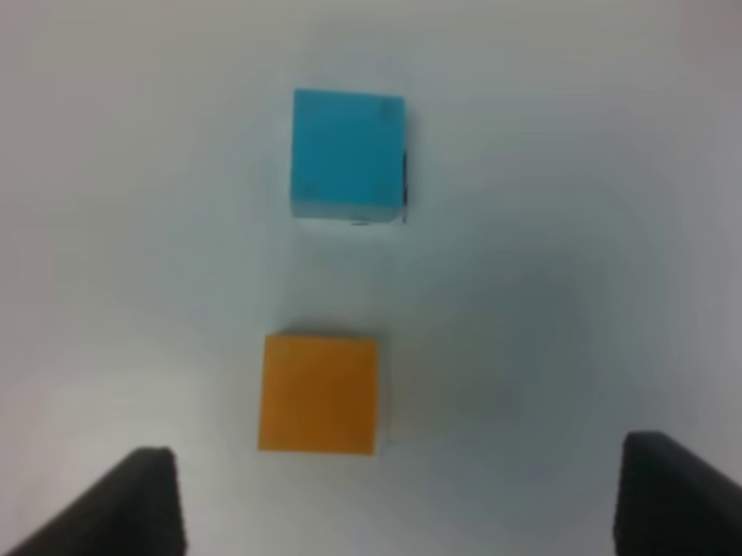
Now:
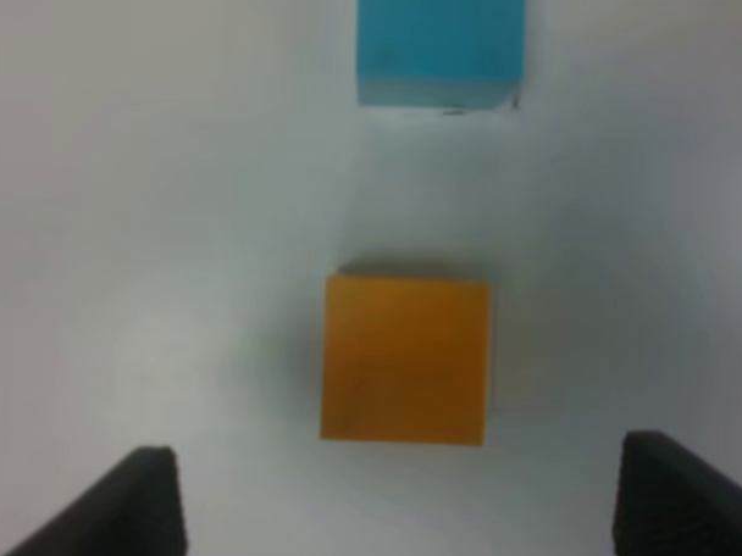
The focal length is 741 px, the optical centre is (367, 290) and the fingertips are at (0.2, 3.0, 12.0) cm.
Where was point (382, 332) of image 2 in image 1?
[304, 373]
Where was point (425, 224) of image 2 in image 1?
[337, 301]
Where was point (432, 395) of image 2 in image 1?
[338, 417]
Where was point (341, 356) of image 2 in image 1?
[274, 391]
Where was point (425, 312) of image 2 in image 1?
[334, 359]
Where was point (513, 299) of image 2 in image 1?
[400, 356]
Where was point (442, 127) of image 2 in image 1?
[351, 234]
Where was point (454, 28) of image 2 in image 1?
[357, 170]
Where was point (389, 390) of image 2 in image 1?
[308, 414]
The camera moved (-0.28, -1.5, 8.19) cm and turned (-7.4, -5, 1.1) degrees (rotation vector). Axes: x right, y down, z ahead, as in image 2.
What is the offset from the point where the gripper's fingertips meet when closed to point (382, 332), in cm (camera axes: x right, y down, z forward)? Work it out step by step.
In image 1: (304, 373)
Lens distortion: small
Without the rotation = (304, 373) rotated by (7.4, 5, -1.1) degrees = (370, 277)
Parallax in y = 277 - 332 = -55 px
Pixels from centre = 277 - 290 = -13 px
Depth = (focal length × move down - pixels from centre × move ahead) / parallax = (741 × (-1.5) - (-13) × 8.19) / (-55) = (-1111.5 - (-106.47)) / (-55) = -1005.03 / (-55) = 18.3 cm
Right of the camera = (x - centre x) × depth / focal length = (382 - 367) × 18.3 / 741 = 0.4 cm
Down from the camera = (y - centre y) × depth / focal length = (332 - 290) × 18.3 / 741 = 1.0 cm
Offset = (right, down, depth) - fingertips = (0.4, 1.0, 18.3) - (0.2, 3.0, 12.0) = (0.2, -2.0, 6.3) cm
Is that point where the fingertips would close? no
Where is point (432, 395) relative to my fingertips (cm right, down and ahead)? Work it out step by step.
In image 1: (338, 417)
Lens distortion: small
Without the rotation = (338, 417) rotated by (7.4, 5, -1.1) degrees = (404, 320)
Parallax in y = 320 - 395 = -75 px
Pixels from centre = 320 - 290 = 30 px
Depth = (focal length × move down - pixels from centre × move ahead) / parallax = (741 × (-1.5) - 30 × 8.19) / (-75) = (-1111.5 - 245.7) / (-75) = -1357.2 / (-75) = 18.1 cm
Right of the camera = (x - centre x) × depth / focal length = (432 - 367) × 18.1 / 741 = 1.6 cm
Down from the camera = (y - centre y) × depth / focal length = (395 - 290) × 18.1 / 741 = 2.6 cm
Offset = (right, down, depth) - fingertips = (1.6, 2.6, 18.1) - (0.2, 3.0, 12.0) = (1.4, -0.4, 6.1) cm
Is that point where the fingertips would close? no
